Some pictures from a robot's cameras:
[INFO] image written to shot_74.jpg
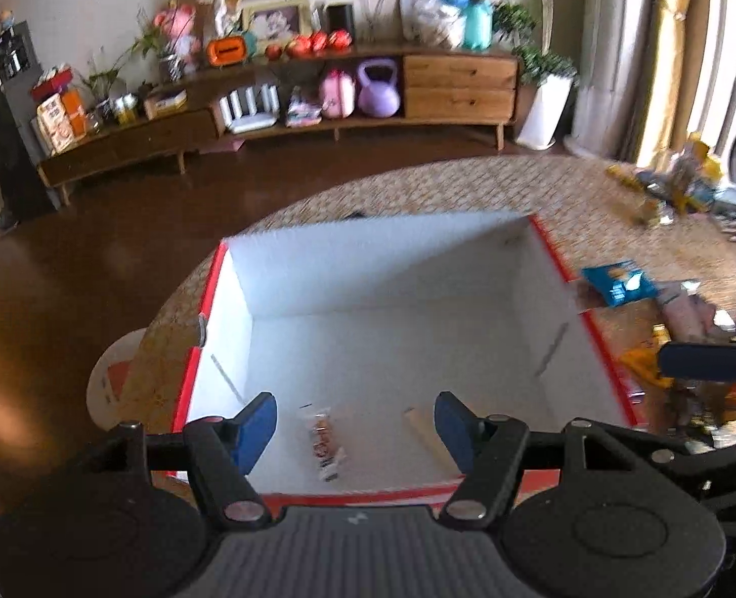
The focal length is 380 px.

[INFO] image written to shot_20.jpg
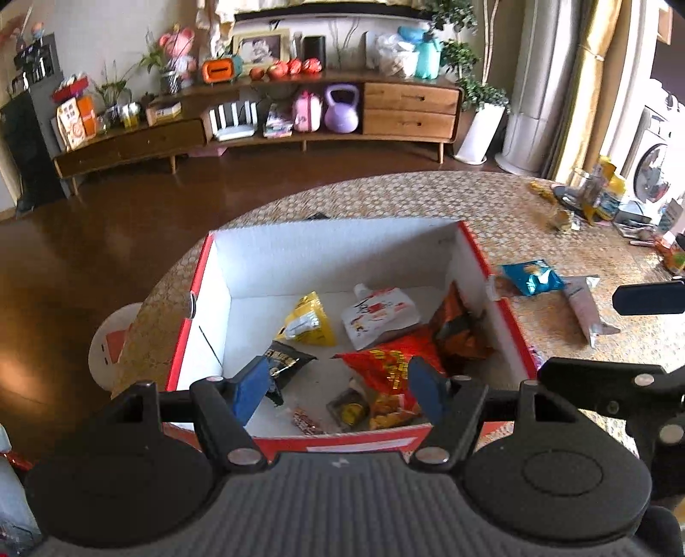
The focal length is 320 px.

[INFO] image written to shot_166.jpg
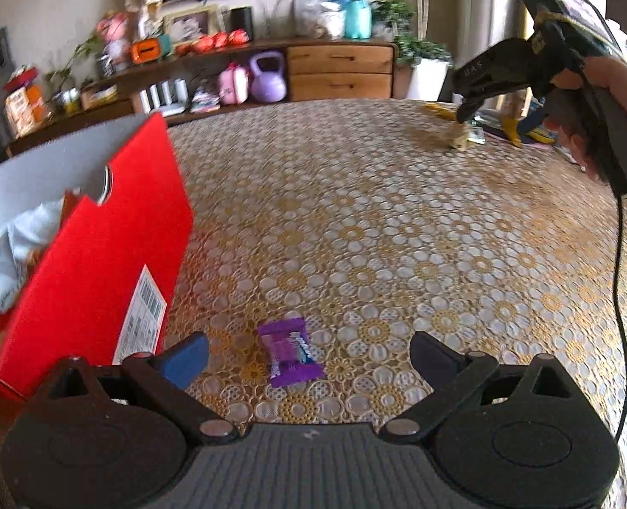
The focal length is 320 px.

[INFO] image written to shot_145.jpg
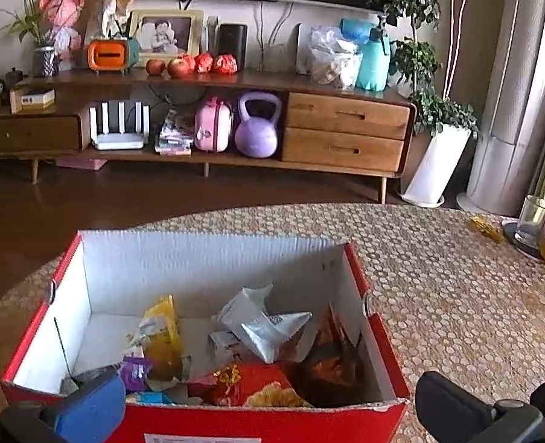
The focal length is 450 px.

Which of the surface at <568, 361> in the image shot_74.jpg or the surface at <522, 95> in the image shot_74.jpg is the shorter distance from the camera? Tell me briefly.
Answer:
the surface at <568, 361> in the image shot_74.jpg
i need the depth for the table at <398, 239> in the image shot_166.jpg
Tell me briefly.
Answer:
Maybe 245 mm.
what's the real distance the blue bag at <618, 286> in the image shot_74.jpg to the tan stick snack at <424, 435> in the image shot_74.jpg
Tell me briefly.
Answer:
Around 265 mm, point to point.
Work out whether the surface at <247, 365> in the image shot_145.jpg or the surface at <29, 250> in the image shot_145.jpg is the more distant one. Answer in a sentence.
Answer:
I think the surface at <29, 250> in the image shot_145.jpg.
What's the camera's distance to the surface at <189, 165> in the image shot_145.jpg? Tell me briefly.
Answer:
2089 mm or so.
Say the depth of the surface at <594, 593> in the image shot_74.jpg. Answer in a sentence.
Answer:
That's 35 mm.
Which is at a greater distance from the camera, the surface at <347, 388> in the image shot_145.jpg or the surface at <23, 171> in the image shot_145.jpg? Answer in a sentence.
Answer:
The farther one is the surface at <23, 171> in the image shot_145.jpg.
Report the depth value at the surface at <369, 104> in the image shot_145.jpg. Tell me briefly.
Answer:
Depth: 1718 mm.
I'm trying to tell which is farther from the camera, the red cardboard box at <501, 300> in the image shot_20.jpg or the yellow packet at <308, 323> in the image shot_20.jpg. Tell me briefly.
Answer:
the yellow packet
